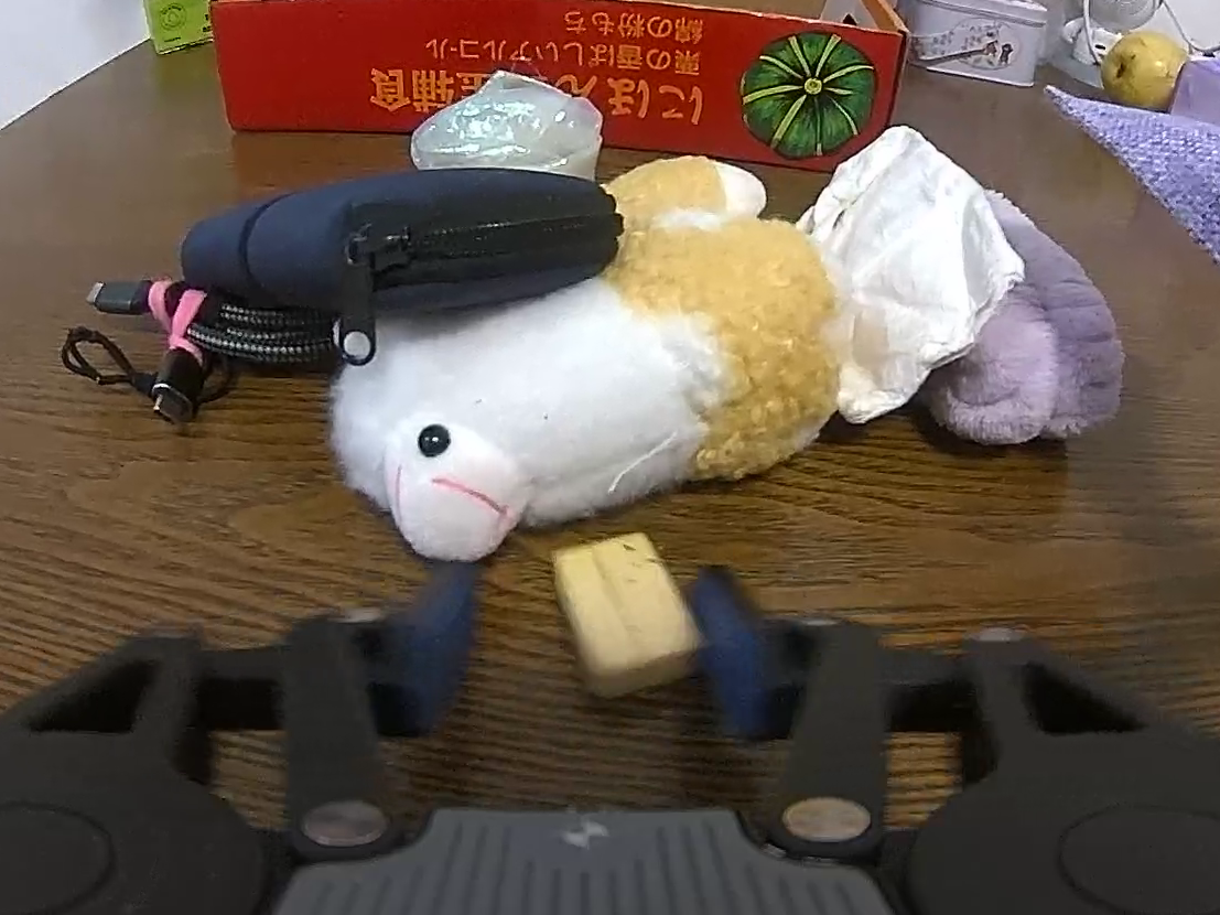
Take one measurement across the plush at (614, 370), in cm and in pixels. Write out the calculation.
Physical size ≈ 10.9 cm
Edge pixels: (383, 511), (820, 245)
Size in the image = √((820 − 383)² + (511 − 245)²) = 512 px
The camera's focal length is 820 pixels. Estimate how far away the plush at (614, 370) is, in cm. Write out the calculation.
Distance from the camera = focal length × physical size / size in the image = 820 × 10.9 / 512 = 17.5 cm
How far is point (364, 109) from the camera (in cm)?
36.9
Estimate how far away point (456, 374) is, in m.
0.162
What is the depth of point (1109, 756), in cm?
6.0
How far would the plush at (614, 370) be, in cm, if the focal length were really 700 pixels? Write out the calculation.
Distance from the camera = focal length × physical size / size in the image = 700 × 10.9 / 512 = 14.9 cm
